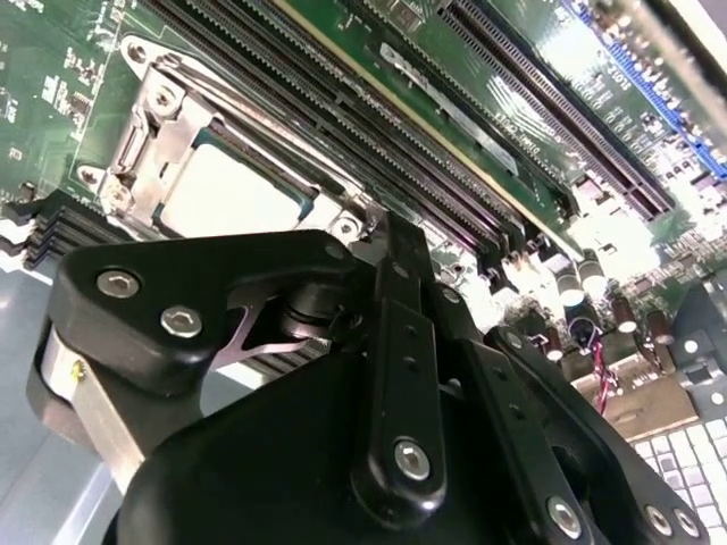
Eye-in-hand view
(1) Okay, how far behind the spot at (408, 517) does the spot at (17, 344) sit? Don't use digits.
Solution: twelve centimetres
(2) How far does the camera sit from the spot at (168, 375)? Don't use digits.
Solution: seven centimetres
(3) How far is the spot at (141, 172) from me, looking through this camera? Don't use digits.
Solution: fifteen centimetres
